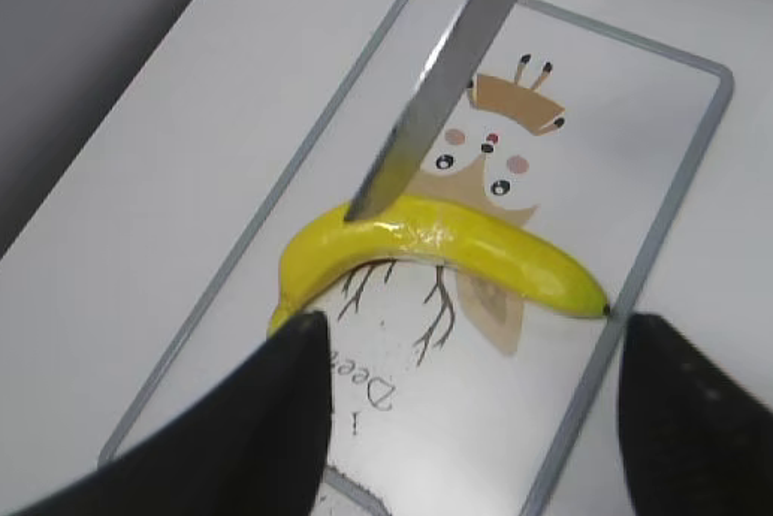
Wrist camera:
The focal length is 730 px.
Question: how much distance between gripper fingers and the banana located at (422, 229)
Use centimetres. Digits only.
Answer: 26.4

